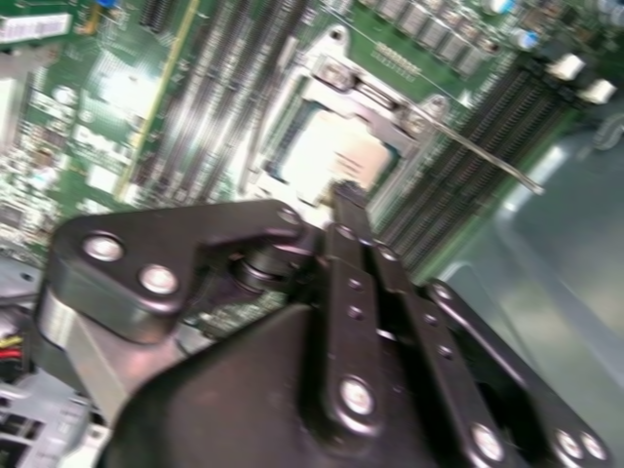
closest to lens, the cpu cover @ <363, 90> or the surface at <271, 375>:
the surface at <271, 375>
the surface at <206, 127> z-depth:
17.9 centimetres
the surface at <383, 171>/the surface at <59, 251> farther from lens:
the surface at <383, 171>
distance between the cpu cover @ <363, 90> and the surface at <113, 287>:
13.9 centimetres
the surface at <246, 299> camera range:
10.9 centimetres
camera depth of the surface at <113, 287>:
6.5 centimetres
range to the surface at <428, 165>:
19.3 centimetres
